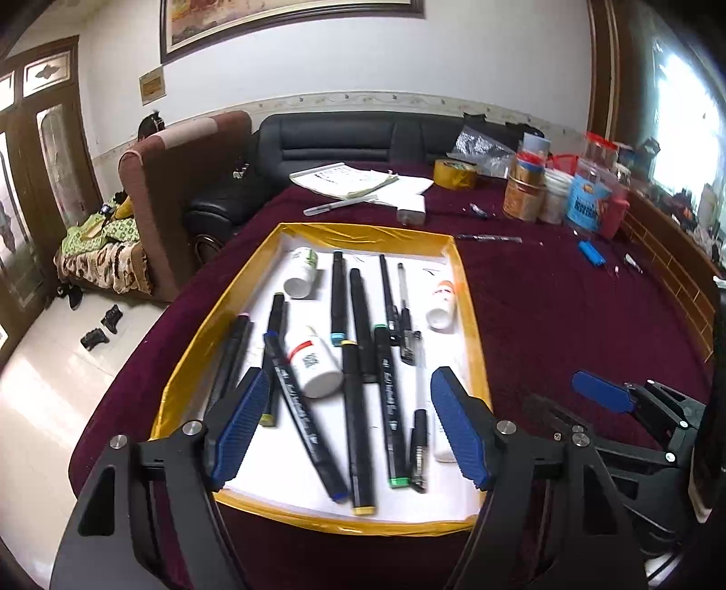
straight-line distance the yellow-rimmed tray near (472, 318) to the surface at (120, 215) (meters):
1.881
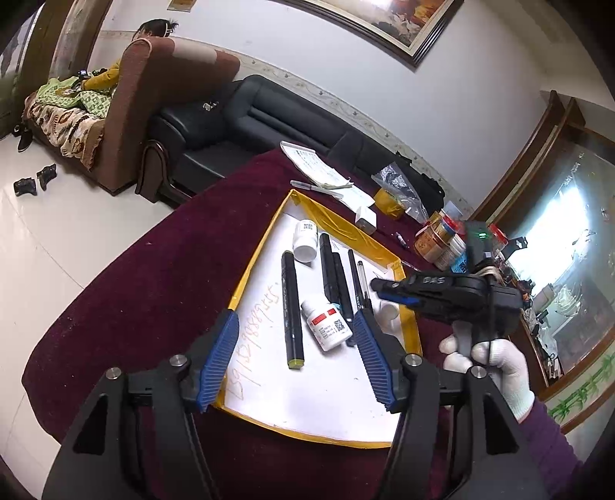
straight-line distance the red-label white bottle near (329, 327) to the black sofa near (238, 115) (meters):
1.534
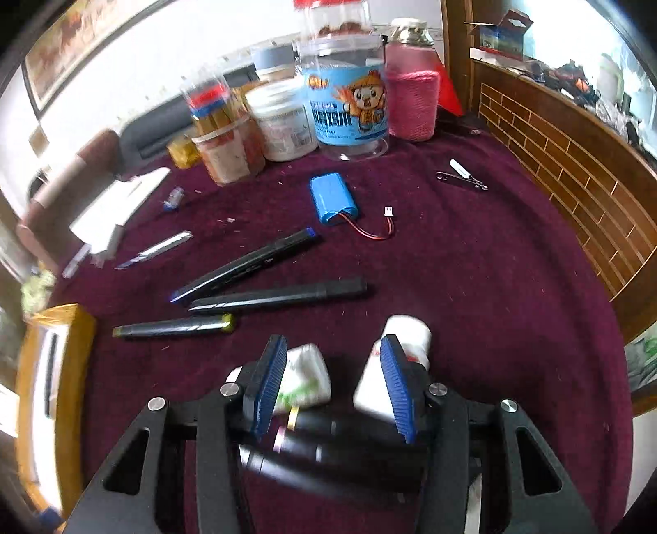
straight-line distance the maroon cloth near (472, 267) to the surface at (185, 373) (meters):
0.242
